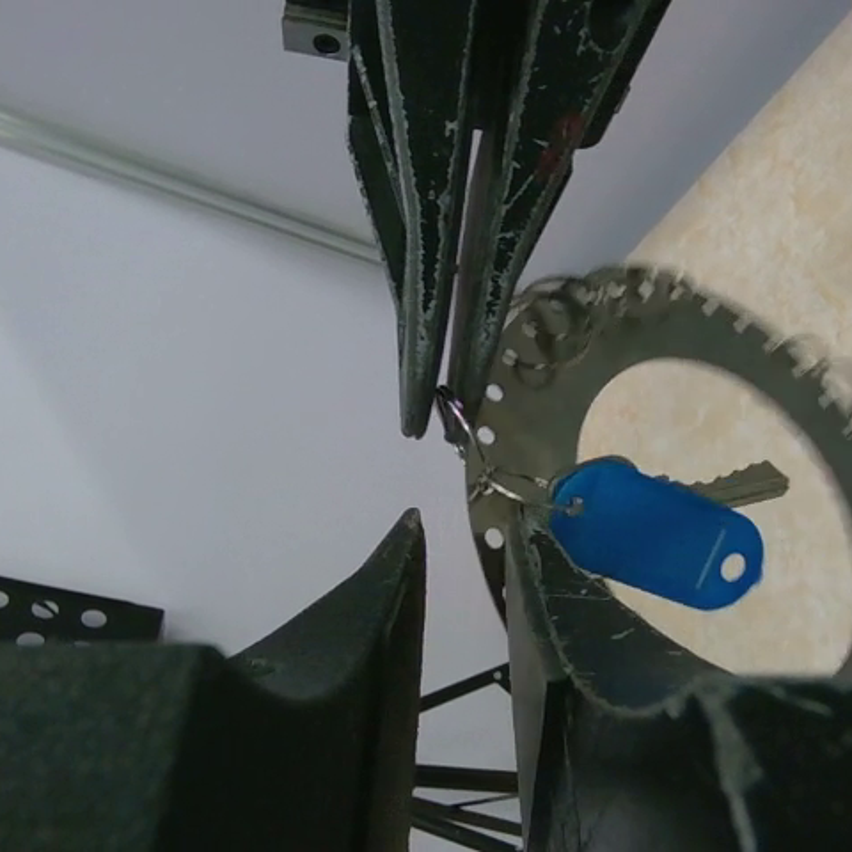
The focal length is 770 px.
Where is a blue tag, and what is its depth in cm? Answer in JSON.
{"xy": [652, 536], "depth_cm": 15.1}
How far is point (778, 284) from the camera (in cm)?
69.1
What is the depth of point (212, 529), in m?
0.827
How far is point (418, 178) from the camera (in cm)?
12.7
